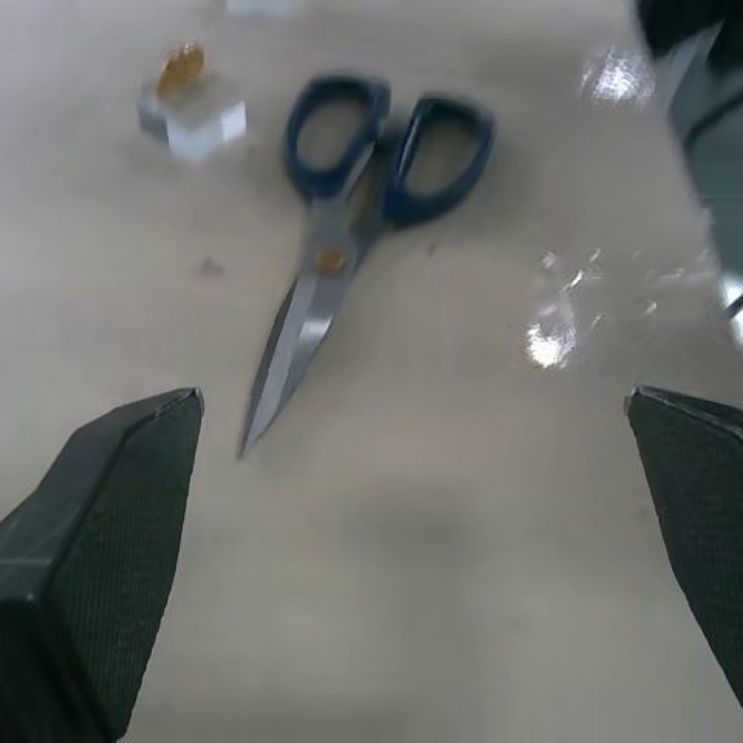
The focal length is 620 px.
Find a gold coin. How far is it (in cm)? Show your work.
Location: (184, 62)
Opposite edges: (156, 93), (200, 49)
Size in pixels = sqrt((200 - 156)**2 + (93 - 49)**2) = 62 px
Actual size ~ 2.3 cm
Depth = focal length * actual size / size in pixels = 620 * 2.3 / 62 = 23.0 cm
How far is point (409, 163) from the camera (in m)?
0.22
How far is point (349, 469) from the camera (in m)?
0.15
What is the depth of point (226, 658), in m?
0.12
